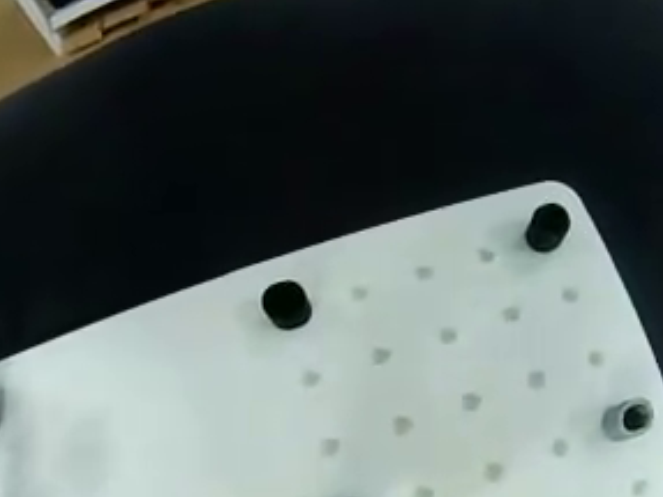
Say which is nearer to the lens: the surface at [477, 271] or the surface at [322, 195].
The surface at [477, 271].
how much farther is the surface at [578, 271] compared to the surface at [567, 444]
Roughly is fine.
About 2 centimeters.
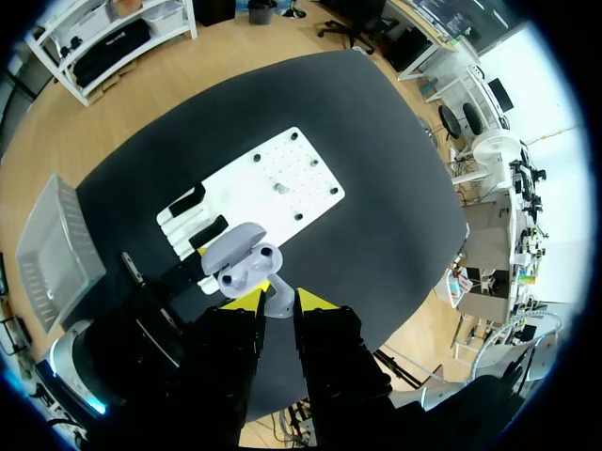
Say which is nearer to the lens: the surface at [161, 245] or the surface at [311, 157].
The surface at [161, 245].
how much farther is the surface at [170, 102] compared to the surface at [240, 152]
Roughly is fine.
About 69 centimeters.
